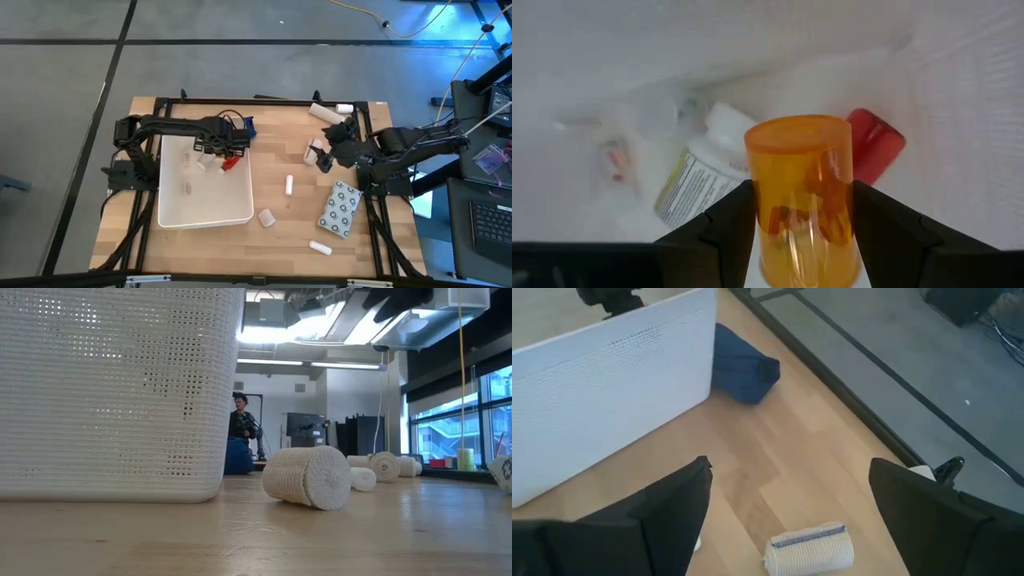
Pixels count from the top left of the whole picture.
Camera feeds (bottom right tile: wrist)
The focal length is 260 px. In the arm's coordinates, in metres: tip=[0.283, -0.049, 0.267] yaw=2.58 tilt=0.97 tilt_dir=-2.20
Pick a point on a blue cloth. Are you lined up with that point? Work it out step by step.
Blue cloth: at (744, 367)
Spot straight below the gripper: (756, 565)
Error right in the image ≈ -0.030 m
Error up in the image ≈ 0.311 m
Image right, in the arm's axes = (cos(yaw), sin(yaw)) = (cos(2.58), sin(2.58)) = (-0.846, 0.533)
Image up, in the arm's axes = (-sin(yaw), cos(yaw)) = (-0.533, -0.846)
Move = error right * image right + error up * image up = -0.030 * (-0.846, 0.533) + 0.311 * (-0.533, -0.846) = (-0.140, -0.279) m
Goal = tip + move = (0.283, -0.049) + (-0.140, -0.279) = (0.143, -0.328) m
Distance to move = sqrt((-0.140)^2 + (-0.279)^2) = 0.312 m
Lined up (within 0.02 m)? 0.312 >= 0.02, so no
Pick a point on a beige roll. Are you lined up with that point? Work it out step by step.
Beige roll: at (810, 548)
Spot straight below the gripper: (756, 565)
Error right in the image ≈ 0.065 m
Error up in the image ≈ 0.014 m
Image right, in the arm's axes = (cos(yaw), sin(yaw)) = (cos(2.58), sin(2.58)) = (-0.846, 0.533)
Image up, in the arm's axes = (-sin(yaw), cos(yaw)) = (-0.533, -0.846)
Move = error right * image right + error up * image up = 0.065 * (-0.846, 0.533) + 0.014 * (-0.533, -0.846) = (-0.062, 0.023) m
Goal = tip + move = (0.283, -0.049) + (-0.062, 0.023) = (0.221, -0.026) m
Distance to move = sqrt((-0.062)^2 + 0.023^2) = 0.066 m
Lined up (within 0.02 m)? 0.066 >= 0.02, so no
